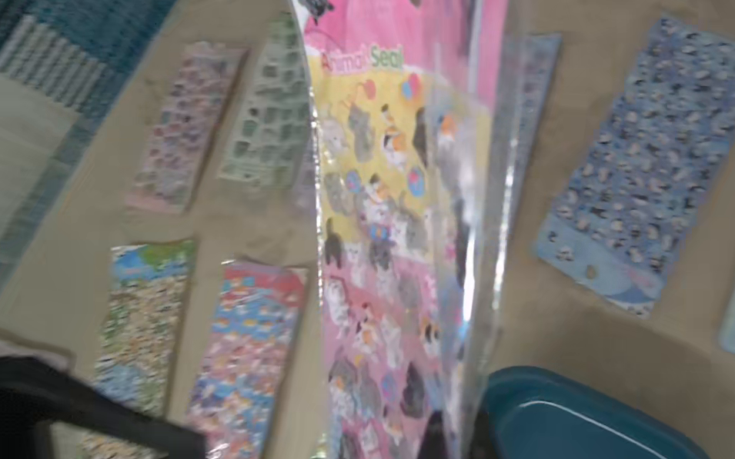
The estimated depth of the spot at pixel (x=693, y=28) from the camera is 38 centimeters.
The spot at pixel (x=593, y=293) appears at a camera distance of 37 centimeters.
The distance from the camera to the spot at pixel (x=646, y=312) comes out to 35 centimeters.
